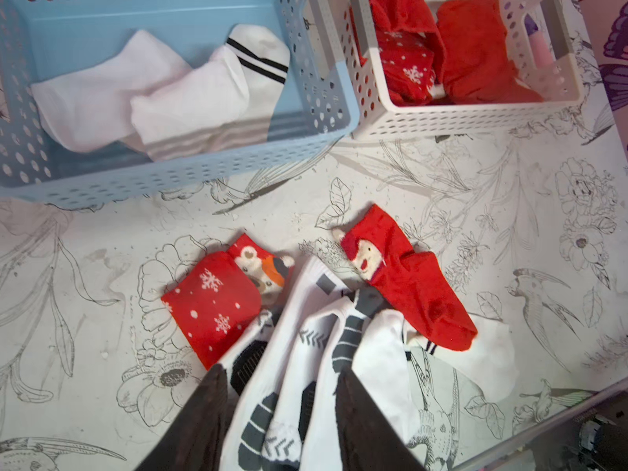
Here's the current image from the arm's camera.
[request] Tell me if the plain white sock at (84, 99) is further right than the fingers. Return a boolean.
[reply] false
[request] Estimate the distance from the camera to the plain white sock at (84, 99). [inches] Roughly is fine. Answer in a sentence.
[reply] Measured from the camera, the plain white sock at (84, 99) is 10 inches away.
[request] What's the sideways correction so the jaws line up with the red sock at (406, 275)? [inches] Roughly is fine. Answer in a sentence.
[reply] Lining my fingers up with the red sock at (406, 275) takes a sideways move of 6 inches right.
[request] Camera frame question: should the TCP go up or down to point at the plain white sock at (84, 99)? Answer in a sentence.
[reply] In the wrist camera image, pointing straight at the plain white sock at (84, 99) requires the gripper to move up.
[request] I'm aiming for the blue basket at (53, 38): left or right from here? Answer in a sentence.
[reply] Relative to the end effector, the blue basket falls on the left.
